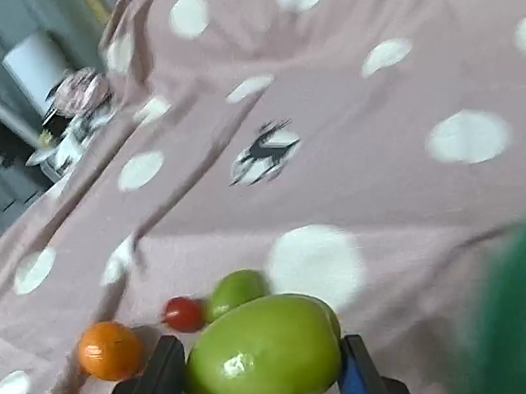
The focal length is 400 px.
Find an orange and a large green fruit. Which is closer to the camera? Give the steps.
Orange: pixel (108, 347), depth ≈ 26.2 cm
Large green fruit: pixel (270, 356), depth ≈ 9.7 cm
Compare the depths: 9.7 < 26.2
Closer: large green fruit
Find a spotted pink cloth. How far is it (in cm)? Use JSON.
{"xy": [346, 105], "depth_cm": 39.4}
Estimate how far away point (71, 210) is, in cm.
50.7
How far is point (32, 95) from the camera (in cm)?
103.5
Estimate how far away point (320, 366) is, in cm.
10.0
